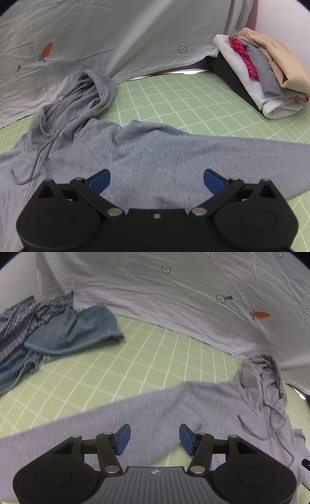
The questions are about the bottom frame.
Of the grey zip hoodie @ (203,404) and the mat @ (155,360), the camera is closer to the grey zip hoodie.
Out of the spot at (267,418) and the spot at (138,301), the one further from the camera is the spot at (138,301).
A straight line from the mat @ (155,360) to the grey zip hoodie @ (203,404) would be 0.142m long.
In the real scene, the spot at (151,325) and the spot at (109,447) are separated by 0.416m, point to point.
